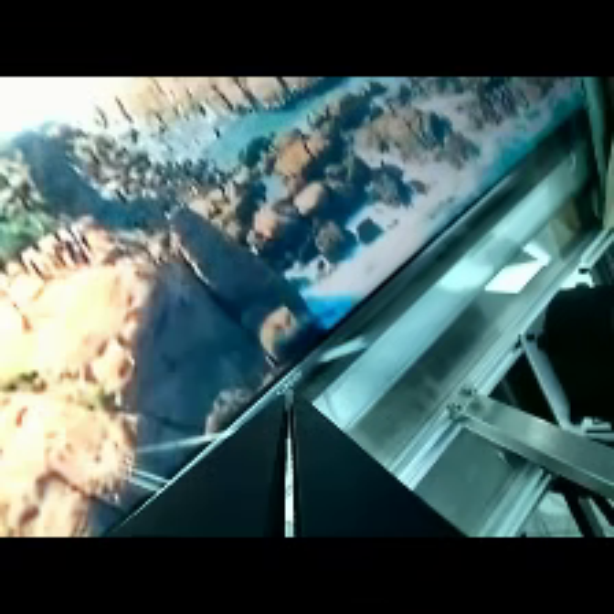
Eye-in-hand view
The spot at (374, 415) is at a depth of 53.9cm.
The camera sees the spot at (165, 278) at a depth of 43.5cm.
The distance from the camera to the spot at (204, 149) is 45.6cm.
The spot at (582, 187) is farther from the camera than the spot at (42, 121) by 36.5cm.
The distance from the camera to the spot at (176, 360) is 44.0cm.
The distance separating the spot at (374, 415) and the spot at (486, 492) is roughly 15.8cm.
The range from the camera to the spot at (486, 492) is 61.1cm.
